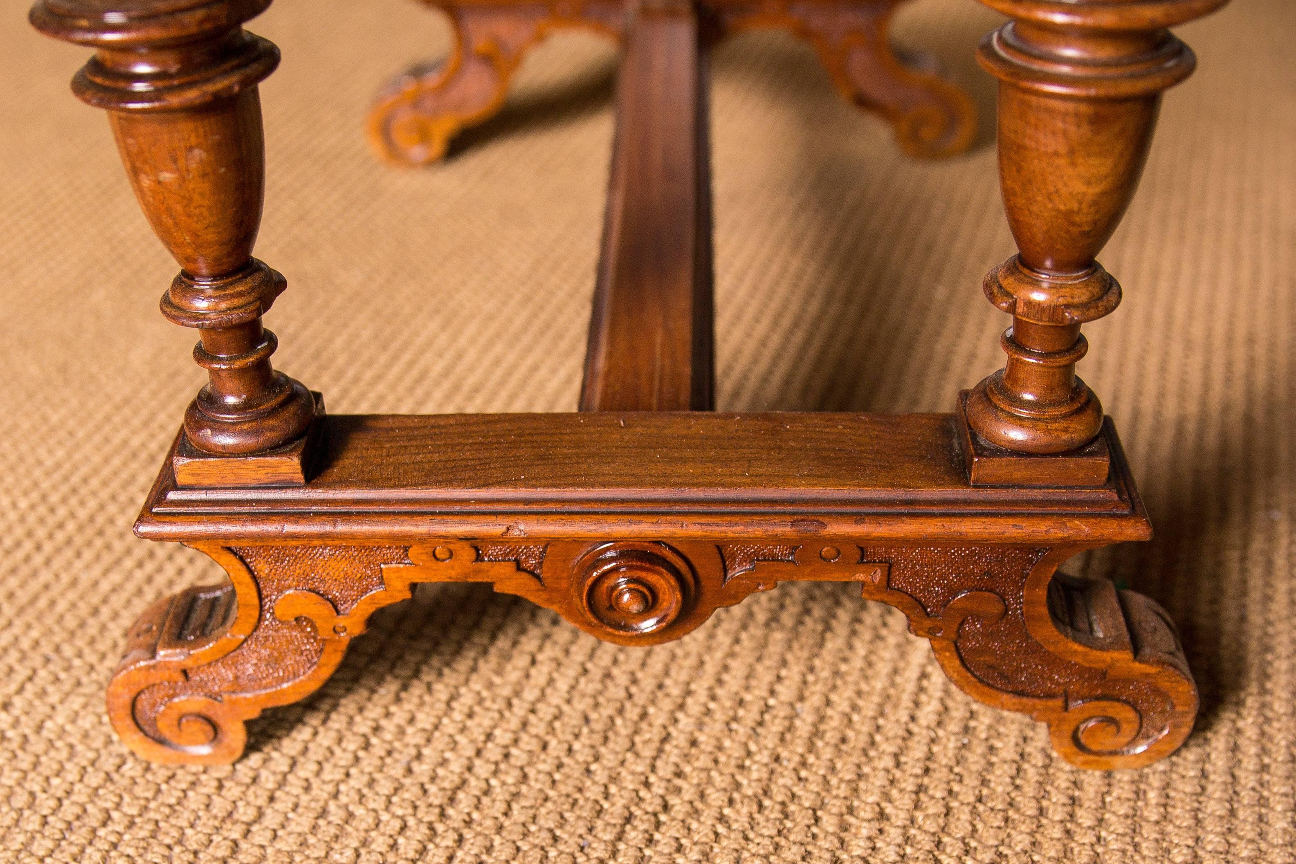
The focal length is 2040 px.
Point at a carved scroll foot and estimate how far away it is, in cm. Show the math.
Position in the image: (1049, 649)
Edges: (867, 550), (1191, 727)
Size in pixels = sqrt((1191 - 867)**2 + (727 - 550)**2) = 369 px
Real size ~ 20.0 cm
Distance from the camera = focal length * real size / size in pixels = 2040 * 20.0 / 369 = 110.6 cm
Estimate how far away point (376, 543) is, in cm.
105.9
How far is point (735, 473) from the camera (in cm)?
105.1
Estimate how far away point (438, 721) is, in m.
1.180
